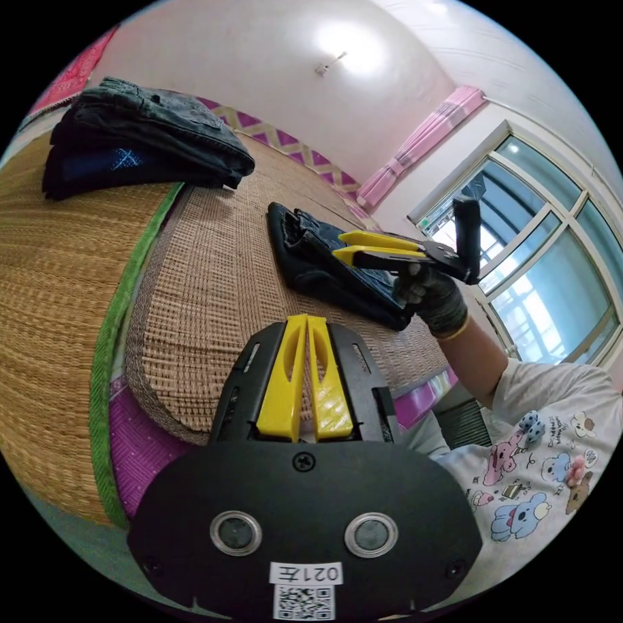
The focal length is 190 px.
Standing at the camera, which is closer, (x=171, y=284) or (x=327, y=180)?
(x=171, y=284)

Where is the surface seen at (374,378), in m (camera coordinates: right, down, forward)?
(0.028, 0.030, 0.079)

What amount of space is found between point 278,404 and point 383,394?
4.3 centimetres

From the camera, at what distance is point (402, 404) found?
0.35 m

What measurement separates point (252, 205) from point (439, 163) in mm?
2155

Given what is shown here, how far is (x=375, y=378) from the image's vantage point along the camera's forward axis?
0.258 feet

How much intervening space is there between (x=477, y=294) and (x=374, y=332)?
1.49 m

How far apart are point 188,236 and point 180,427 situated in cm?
26.3

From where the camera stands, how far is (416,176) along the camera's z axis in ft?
5.21

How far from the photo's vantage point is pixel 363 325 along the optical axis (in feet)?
1.37

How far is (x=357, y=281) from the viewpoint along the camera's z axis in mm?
374

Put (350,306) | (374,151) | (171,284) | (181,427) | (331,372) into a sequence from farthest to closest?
(374,151)
(350,306)
(171,284)
(181,427)
(331,372)

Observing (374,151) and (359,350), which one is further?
(374,151)

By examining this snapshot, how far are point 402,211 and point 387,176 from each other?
0.45 meters

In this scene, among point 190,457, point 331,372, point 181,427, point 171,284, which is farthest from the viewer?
point 171,284

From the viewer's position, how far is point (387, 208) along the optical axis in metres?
1.86

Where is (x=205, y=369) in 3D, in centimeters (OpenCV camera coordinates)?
(-10.7, 5.8, 17.1)

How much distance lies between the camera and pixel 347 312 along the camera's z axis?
407mm

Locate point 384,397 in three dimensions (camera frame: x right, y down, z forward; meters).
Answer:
(0.030, 0.035, 0.071)

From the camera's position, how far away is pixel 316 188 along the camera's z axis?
1086mm

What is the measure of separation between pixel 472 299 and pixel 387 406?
1.75 m

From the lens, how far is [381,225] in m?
1.90

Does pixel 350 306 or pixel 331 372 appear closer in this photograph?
pixel 331 372
